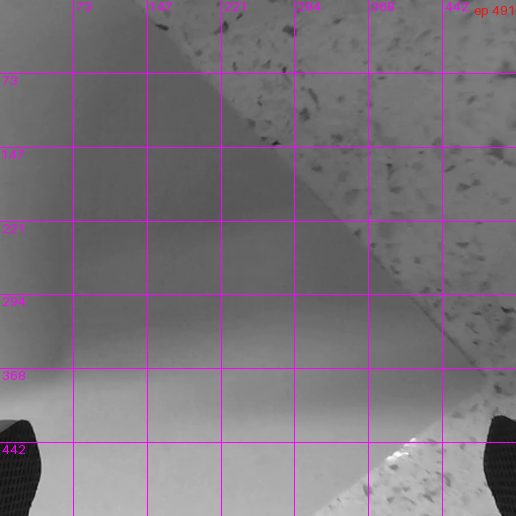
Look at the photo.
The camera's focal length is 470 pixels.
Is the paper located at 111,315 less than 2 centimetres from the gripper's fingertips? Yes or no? No.
